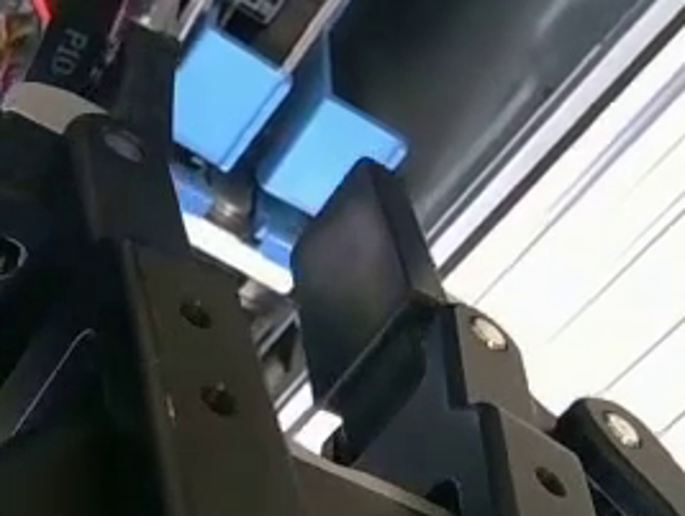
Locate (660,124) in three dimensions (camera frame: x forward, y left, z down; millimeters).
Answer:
(396, -119, -51)

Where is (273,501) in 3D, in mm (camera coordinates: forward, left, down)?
(77, 5, 18)

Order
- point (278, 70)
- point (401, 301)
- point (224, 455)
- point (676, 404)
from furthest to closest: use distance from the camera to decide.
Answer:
point (676, 404)
point (278, 70)
point (401, 301)
point (224, 455)

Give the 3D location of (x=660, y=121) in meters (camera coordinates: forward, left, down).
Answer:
(0.396, -0.118, -0.052)

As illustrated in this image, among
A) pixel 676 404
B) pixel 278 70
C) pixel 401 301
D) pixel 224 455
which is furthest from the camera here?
pixel 676 404

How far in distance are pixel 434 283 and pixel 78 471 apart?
0.07m

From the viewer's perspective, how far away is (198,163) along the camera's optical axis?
21.9 centimetres

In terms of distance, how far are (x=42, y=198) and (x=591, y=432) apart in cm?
6.7

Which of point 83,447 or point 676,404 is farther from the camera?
point 676,404

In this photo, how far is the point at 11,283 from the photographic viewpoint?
110 millimetres

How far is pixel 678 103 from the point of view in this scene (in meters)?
0.39

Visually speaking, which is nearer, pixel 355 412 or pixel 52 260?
pixel 52 260

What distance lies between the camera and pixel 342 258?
0.489ft

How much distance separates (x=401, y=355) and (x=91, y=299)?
45mm

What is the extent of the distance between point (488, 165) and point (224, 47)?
0.201 feet

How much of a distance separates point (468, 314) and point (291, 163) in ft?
0.34

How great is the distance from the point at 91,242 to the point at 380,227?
0.175ft

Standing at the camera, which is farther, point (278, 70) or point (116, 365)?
point (278, 70)

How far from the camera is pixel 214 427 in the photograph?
80 mm

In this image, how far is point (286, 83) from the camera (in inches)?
8.16

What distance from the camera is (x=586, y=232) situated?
0.42 metres

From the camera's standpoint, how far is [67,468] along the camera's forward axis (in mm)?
78

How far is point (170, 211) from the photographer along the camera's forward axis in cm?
10.9
